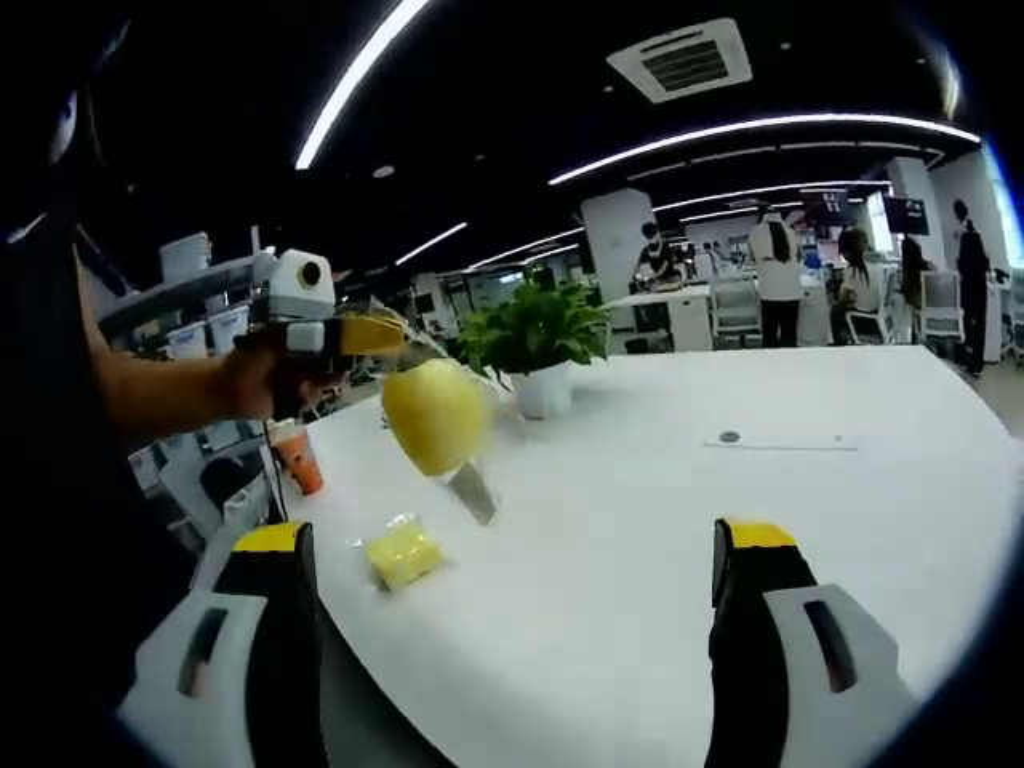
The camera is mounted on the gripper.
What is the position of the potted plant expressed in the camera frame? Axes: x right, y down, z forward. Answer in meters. (0.031, -0.089, 0.722)
